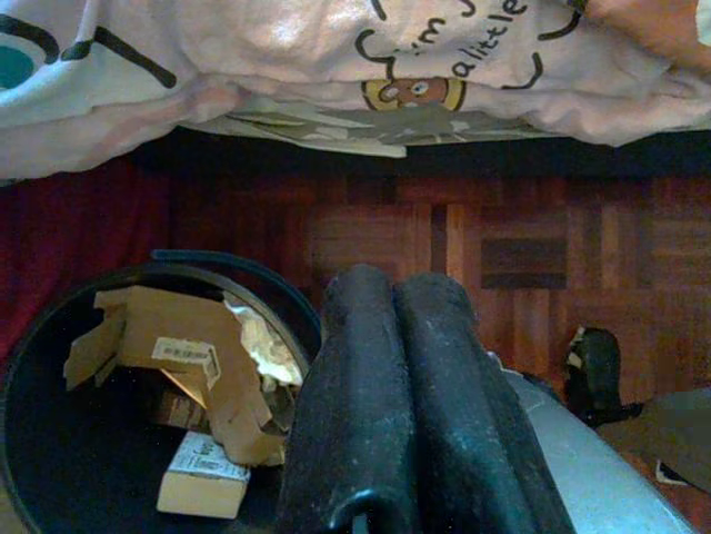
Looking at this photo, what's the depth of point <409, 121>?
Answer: approx. 39.1 cm
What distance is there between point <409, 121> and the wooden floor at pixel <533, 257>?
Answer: approx. 38.2 cm
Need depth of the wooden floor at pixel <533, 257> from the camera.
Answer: approx. 67.9 cm
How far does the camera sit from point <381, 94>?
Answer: approx. 33.1 cm
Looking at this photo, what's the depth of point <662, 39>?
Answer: approx. 24.9 cm
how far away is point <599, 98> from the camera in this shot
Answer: approx. 31.1 cm
